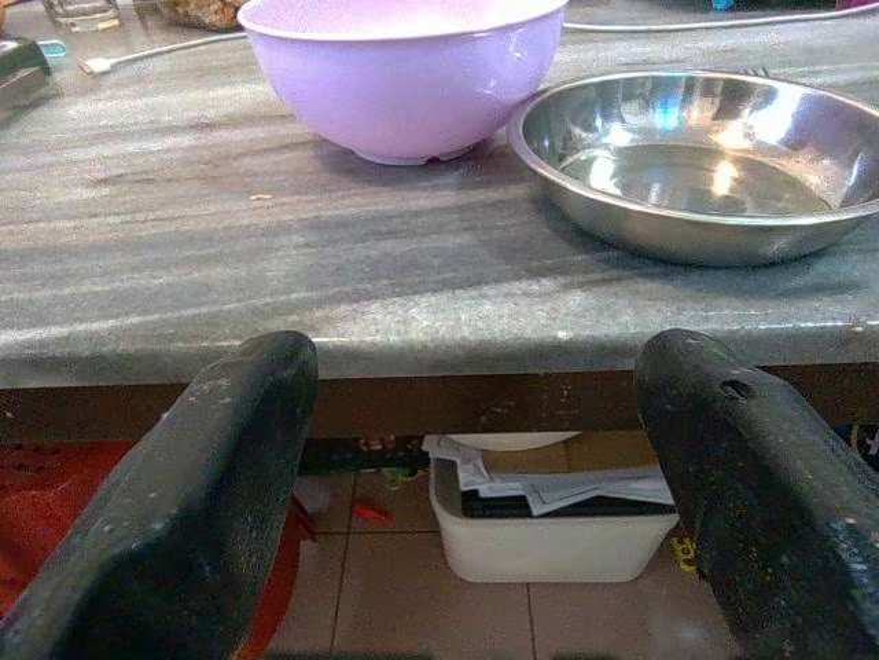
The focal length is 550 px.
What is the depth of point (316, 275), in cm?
19.7
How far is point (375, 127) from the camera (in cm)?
22.4
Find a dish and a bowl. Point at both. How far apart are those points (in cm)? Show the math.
Dish: pixel (708, 165), depth ~ 23.7 cm
Bowl: pixel (400, 69), depth ~ 20.2 cm
Difference across the image ~ 13.2 cm
Depth difference = 23.7 - 20.2 = 3.5 cm
Total distance = sqrt(difference across the image**2 + depth difference**2) = sqrt(13.2**2 + 3.5**2) = 13.7 cm
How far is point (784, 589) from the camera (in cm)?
6.2
